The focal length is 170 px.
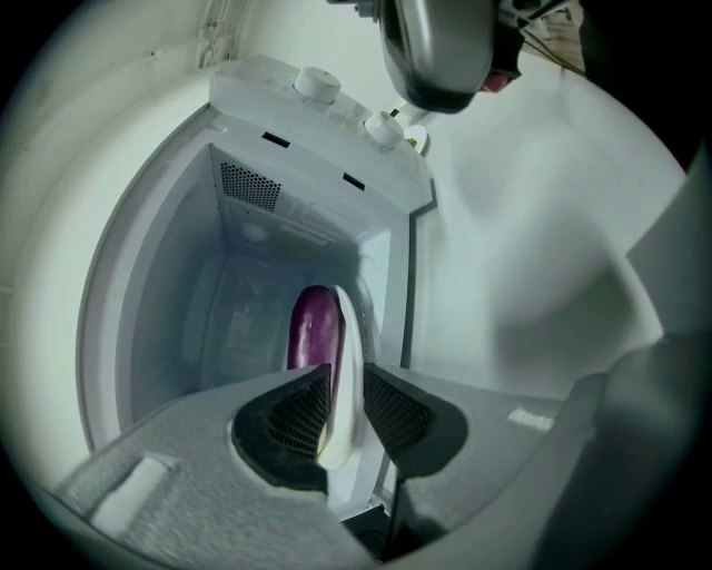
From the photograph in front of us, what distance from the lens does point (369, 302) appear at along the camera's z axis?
0.17 metres

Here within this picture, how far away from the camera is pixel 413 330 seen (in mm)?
169

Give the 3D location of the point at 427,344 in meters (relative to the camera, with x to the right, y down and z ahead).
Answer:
(0.073, 0.060, 0.150)

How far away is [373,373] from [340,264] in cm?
17.2

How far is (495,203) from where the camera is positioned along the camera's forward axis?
0.406ft

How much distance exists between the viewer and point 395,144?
0.453 feet

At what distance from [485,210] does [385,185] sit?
104 millimetres

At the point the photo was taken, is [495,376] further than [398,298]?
No

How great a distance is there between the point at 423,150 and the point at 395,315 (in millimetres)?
274

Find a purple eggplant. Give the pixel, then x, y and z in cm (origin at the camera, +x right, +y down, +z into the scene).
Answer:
[314,324], at (-3.3, 3.7, 14.3)

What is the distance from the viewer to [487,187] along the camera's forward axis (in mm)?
132

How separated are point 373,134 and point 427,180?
0.09m

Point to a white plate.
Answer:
(347,383)

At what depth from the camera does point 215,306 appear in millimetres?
272

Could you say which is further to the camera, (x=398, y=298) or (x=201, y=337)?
(x=201, y=337)

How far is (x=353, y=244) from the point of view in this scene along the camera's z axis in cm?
21.1

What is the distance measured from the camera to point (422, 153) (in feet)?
0.75

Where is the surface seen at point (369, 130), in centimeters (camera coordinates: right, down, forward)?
(1.7, -14.4, 12.8)
